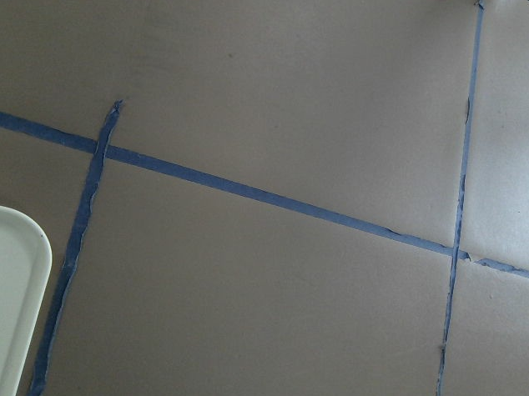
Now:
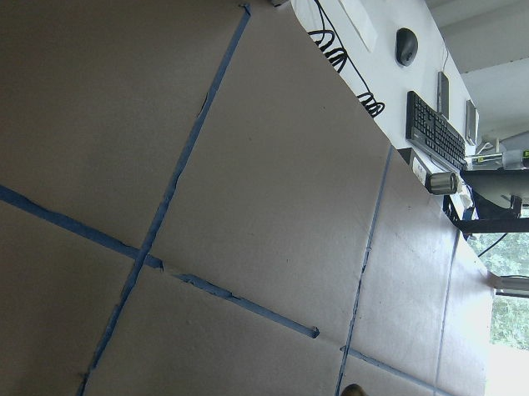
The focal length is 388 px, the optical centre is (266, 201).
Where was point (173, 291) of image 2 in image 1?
[478, 274]
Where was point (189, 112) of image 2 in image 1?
[461, 123]
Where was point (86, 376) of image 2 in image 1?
[442, 347]
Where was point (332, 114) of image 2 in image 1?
out of view
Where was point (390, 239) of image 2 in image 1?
out of view
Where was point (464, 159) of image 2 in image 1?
out of view
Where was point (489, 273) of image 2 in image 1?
out of view
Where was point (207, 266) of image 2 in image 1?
[494, 248]
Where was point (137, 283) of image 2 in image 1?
[456, 274]
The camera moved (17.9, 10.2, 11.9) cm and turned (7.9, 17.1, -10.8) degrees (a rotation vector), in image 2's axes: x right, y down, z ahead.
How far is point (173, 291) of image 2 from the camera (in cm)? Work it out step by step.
Match in image 1: (478, 274)
Lens distortion: small
With the camera's turn undone = (478, 274) rotated by (-7.9, -17.1, 10.8) degrees = (331, 347)
Parallax in x = 331 - 173 = 158 px
Pixels from centre = 331 - 266 = 65 px
Depth = (focal length * move right - pixels from centre * move ahead) / parallax = (388 * 17.9 - 65 * 11.9) / 158 = (6945.2 - 773.5) / 158 = 6171.7 / 158 = 39.1 cm
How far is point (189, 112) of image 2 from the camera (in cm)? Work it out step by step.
Match in image 1: (461, 123)
Lens distortion: small
With the camera's turn undone = (461, 123) rotated by (-7.9, -17.1, 10.8) degrees = (335, 206)
Parallax in x = 335 - 189 = 146 px
Pixels from centre = 335 - 266 = 69 px
Depth = (focal length * move right - pixels from centre * move ahead) / parallax = (388 * 17.9 - 69 * 11.9) / 146 = (6945.2 - 821.1) / 146 = 6124.1 / 146 = 41.9 cm
